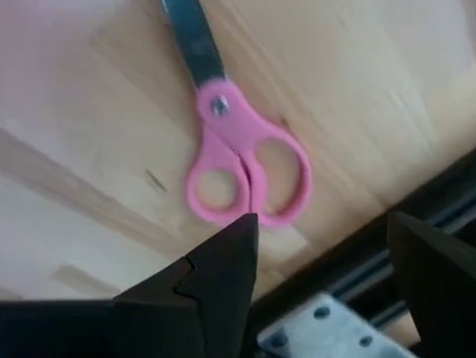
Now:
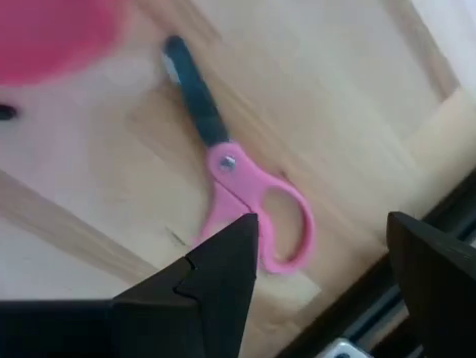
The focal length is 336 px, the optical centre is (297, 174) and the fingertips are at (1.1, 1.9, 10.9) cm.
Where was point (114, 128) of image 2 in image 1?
[79, 49]
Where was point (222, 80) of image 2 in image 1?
[220, 1]
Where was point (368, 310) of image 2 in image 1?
[355, 271]
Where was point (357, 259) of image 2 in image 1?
[350, 215]
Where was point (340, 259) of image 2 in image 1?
[333, 213]
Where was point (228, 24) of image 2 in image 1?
out of view
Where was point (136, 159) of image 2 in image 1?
[109, 89]
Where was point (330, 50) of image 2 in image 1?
out of view
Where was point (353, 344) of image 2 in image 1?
[336, 299]
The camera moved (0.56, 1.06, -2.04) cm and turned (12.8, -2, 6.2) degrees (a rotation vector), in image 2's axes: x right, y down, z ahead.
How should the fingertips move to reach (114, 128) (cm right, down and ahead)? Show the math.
Match in image 1: (79, 49)
Lens distortion: small
Corrected for the turn = (79, 49) rotated by (-12.8, 2, -6.2) degrees = (98, 152)
Disparity in y = 152 − 128 = 24 px
Pixels from centre = 152 − 174 = -22 px
Depth = (focal length × move down − pixels from centre × move ahead) / disparity = (336 × 1.06 − (-22) × (-2.04)) / 24 = (356.16 − 44.88) / 24 = 311.28 / 24 = 13.0 cm
Right of the camera = (x − centre x) × depth / focal length = (114 − 297) × 13.0 / 336 = -7.1 cm
Down from the camera = (y − centre y) × depth / focal length = (128 − 174) × 13.0 / 336 = -1.8 cm
From the fingertips = (right, down, depth) − fingertips = (-7.1, -1.8, 13.0) − (1.1, 1.9, 10.9) = (-8.2, -3.7, 2.1) cm
Between the fingers? no
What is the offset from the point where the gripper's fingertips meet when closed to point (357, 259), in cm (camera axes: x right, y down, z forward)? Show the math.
Match in image 1: (350, 215)
Lens distortion: small
Corrected for the turn = (350, 215) rotated by (-12.8, 2, -6.2) degrees = (374, 288)
Disparity in y = 288 − 259 = 29 px
Pixels from centre = 288 − 174 = 114 px
Depth = (focal length × move down − pixels from centre × move ahead) / disparity = (336 × 1.06 − 114 × (-2.04)) / 29 = (356.16 − (-232.56)) / 29 = 588.72 / 29 = 20.3 cm
Right of the camera = (x − centre x) × depth / focal length = (357 − 297) × 20.3 / 336 = 3.6 cm
Down from the camera = (y − centre y) × depth / focal length = (259 − 174) × 20.3 / 336 = 5.1 cm
From the fingertips = (right, down, depth) − fingertips = (3.6, 5.1, 20.3) − (1.1, 1.9, 10.9) = (2.5, 3.2, 9.4) cm
Between the fingers? no
